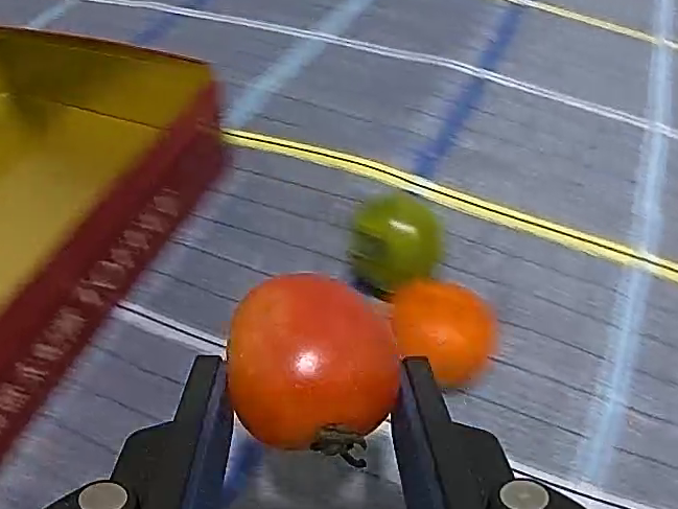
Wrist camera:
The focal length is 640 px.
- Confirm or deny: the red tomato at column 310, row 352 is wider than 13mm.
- Yes.
